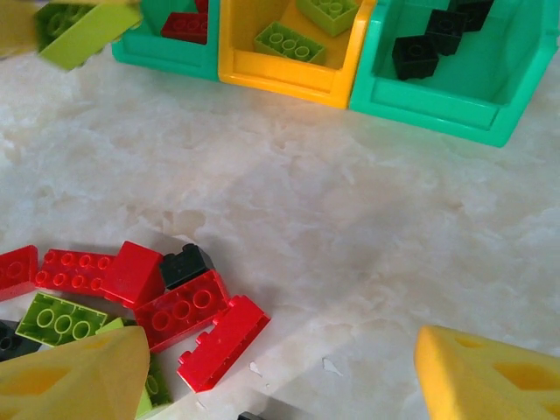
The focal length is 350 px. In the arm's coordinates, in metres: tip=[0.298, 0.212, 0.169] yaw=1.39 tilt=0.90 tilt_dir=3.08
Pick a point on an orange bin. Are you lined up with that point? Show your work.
Orange bin: at (325, 83)
Going straight down, the gripper lands at: (314, 363)
Offset right in the picture ≈ 0.022 m
Offset up in the picture ≈ 0.207 m
Picture right, in the arm's axes = (cos(yaw), sin(yaw)) = (cos(1.39), sin(1.39)) = (0.180, 0.984)
Picture up, in the arm's axes = (-sin(yaw), cos(yaw)) = (-0.984, 0.180)
Move = offset right · picture right + offset up · picture up = 0.022 · (0.180, 0.984) + 0.207 · (-0.984, 0.180) = (-0.200, 0.059) m
Target = tip + move = (0.298, 0.212) + (-0.200, 0.059) = (0.098, 0.271) m
Length of the move = √((-0.200)² + 0.059²) = 0.209 m
Lined up (within 0.02 m)? 0.209 ≥ 0.02, so no
